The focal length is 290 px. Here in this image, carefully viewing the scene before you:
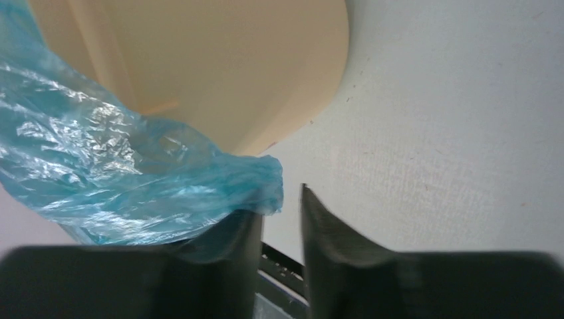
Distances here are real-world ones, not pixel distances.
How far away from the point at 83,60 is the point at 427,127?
0.263 m

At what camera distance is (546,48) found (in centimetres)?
19.7

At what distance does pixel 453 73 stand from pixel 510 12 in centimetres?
5.2

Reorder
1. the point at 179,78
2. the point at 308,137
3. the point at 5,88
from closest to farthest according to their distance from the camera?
the point at 5,88 → the point at 179,78 → the point at 308,137

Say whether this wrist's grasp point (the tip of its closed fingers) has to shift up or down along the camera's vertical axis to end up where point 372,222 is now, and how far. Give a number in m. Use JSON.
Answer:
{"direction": "down", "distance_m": 0.059}

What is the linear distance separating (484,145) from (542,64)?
0.070 m

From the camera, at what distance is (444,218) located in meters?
0.288

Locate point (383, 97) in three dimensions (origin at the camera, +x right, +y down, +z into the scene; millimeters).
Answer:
(97, -61, 281)

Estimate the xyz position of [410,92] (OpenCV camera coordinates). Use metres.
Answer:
(0.116, -0.062, 0.263)

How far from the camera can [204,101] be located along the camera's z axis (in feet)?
0.496

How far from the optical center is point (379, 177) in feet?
1.042

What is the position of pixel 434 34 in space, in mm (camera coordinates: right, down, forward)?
(124, -104, 234)

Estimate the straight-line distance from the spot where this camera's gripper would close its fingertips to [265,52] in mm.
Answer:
92

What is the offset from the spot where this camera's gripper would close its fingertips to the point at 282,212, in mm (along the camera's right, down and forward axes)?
(-1, 66, 297)

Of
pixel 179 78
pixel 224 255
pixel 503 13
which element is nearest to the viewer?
pixel 224 255

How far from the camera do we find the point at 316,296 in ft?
0.284

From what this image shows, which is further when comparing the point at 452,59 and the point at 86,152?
the point at 452,59

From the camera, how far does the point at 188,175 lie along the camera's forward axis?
0.111 meters

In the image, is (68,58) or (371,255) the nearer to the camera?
(371,255)

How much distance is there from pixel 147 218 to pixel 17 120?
5.7 cm

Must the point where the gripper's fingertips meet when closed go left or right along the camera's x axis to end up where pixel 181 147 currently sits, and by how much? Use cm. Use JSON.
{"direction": "left", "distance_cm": 4.0}

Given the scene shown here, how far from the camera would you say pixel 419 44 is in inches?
9.60

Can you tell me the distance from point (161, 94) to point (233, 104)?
0.151ft

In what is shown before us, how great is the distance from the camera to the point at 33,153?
10.5 cm

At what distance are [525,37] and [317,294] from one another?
23.6 centimetres

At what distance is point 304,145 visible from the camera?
0.367m

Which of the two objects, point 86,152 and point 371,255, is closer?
point 371,255
